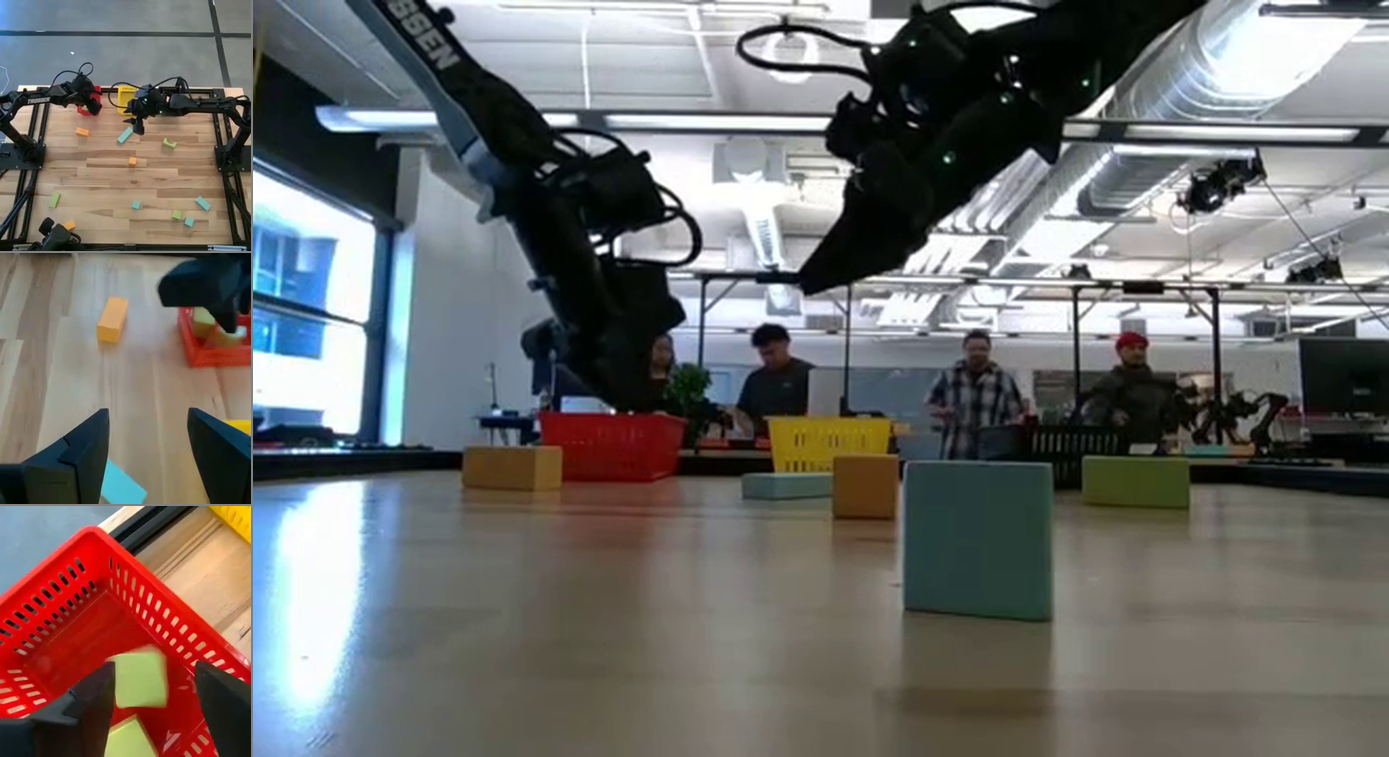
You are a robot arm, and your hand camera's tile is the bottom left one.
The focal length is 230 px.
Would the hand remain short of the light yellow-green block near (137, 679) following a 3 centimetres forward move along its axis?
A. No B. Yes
A
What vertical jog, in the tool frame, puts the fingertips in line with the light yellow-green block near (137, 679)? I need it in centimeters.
Down by 1.1 centimetres.
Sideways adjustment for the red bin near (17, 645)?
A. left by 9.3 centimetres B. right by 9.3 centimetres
A
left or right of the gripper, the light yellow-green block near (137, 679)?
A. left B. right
A
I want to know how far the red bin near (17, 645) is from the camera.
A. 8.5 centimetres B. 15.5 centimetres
B
